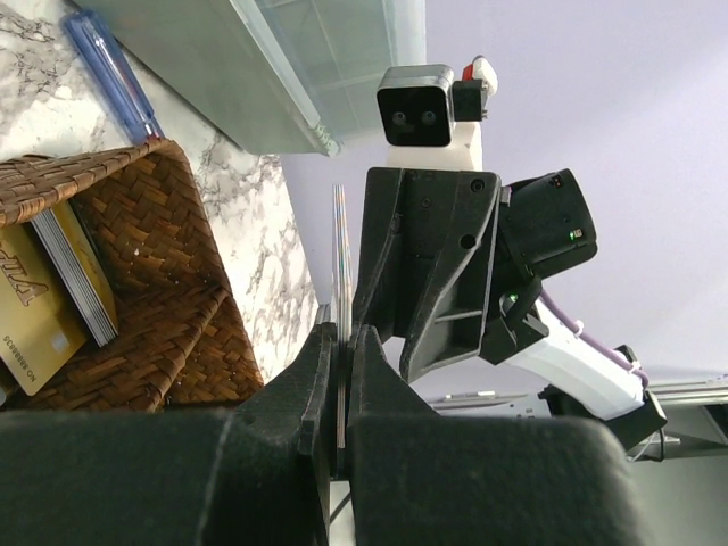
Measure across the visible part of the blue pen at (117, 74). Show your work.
Real size ≈ 2.4 cm
Opposite edges: (99, 86), (130, 67)
Size in the image = √((130 - 99)² + (86 - 67)²) = 36 px
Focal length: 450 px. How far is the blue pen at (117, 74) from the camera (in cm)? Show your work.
Depth = focal length × real size / size in the image = 450 × 2.4 / 36 = 30.0 cm
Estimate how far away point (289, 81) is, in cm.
33.4
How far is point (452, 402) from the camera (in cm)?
96.9
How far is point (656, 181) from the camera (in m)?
0.685
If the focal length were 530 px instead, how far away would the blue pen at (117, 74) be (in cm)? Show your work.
Depth = focal length × real size / size in the image = 530 × 2.4 / 36 = 35.3 cm
